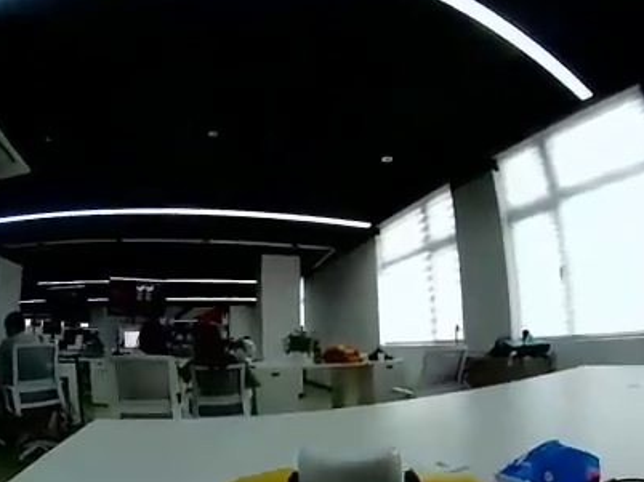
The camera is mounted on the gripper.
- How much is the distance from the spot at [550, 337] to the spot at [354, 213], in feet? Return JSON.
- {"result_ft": 10.7}
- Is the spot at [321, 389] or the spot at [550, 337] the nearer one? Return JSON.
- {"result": "spot at [550, 337]"}
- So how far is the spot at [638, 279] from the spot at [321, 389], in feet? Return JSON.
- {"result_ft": 10.1}
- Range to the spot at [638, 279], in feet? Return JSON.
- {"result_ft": 5.1}
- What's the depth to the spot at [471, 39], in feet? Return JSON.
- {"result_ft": 6.9}
